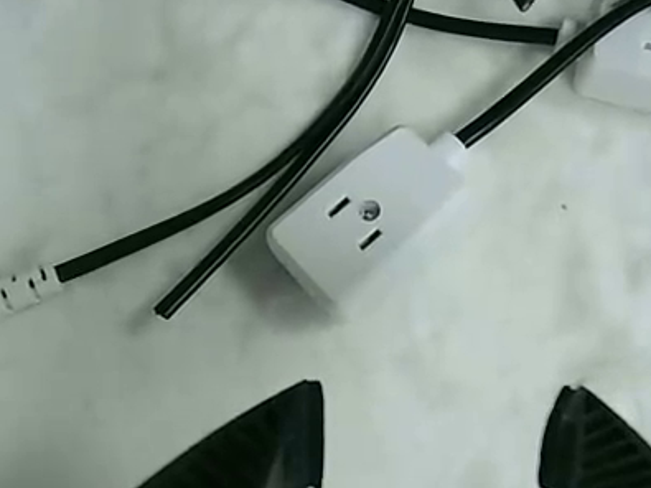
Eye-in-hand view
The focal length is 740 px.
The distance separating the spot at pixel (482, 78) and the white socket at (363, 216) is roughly 6 cm.
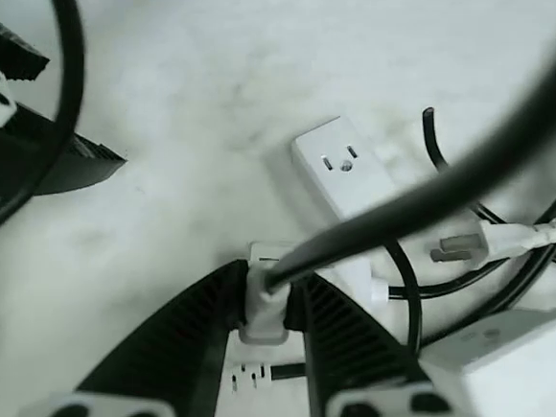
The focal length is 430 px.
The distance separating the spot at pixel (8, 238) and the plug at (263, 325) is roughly 13 cm.
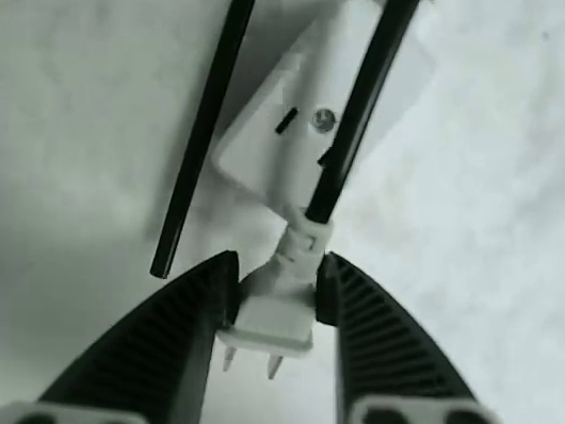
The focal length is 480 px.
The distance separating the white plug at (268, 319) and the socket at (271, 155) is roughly 4 cm.
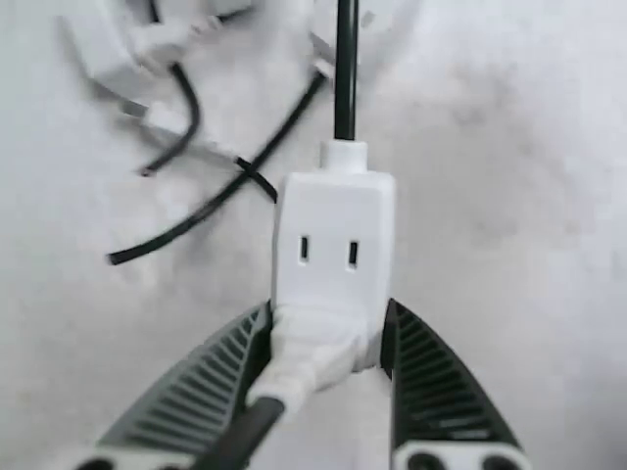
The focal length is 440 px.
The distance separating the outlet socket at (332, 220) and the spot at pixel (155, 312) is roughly 13 cm.
